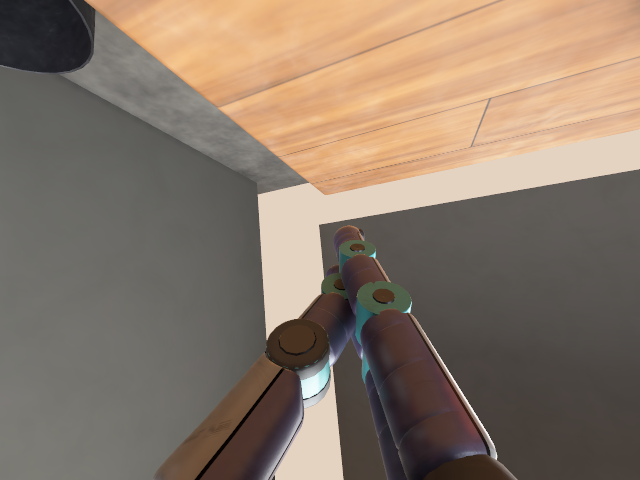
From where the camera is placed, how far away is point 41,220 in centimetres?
111.7

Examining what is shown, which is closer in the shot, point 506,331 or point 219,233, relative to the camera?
point 219,233

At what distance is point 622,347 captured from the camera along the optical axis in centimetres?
338.4

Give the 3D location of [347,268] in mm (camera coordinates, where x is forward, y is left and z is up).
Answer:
(92, -9, -10)

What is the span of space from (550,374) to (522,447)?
1.049 metres

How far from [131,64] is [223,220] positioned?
1.154 m

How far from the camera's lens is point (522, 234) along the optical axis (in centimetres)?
388.8

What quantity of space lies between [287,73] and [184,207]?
180.1 centimetres

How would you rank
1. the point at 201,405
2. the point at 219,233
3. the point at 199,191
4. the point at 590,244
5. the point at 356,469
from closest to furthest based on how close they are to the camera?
1. the point at 201,405
2. the point at 199,191
3. the point at 219,233
4. the point at 590,244
5. the point at 356,469

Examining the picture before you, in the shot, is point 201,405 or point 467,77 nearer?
point 467,77

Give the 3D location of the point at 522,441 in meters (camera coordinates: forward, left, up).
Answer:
(3.621, -2.717, -2.704)

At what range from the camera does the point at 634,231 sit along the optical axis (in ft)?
11.383

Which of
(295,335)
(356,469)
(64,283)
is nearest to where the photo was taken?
(295,335)

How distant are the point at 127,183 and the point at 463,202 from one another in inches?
168.62

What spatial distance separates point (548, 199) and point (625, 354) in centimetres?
213.3

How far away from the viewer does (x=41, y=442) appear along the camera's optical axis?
1024 mm

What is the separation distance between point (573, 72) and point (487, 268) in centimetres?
433.3

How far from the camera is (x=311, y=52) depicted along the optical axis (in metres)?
0.245

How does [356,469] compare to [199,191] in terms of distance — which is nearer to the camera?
[199,191]

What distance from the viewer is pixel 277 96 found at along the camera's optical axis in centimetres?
29.7

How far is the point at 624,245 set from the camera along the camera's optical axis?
3488 mm

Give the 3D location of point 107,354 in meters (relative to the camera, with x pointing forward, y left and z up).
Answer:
(1.273, 1.003, -0.540)

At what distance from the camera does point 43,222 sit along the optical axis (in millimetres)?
1123
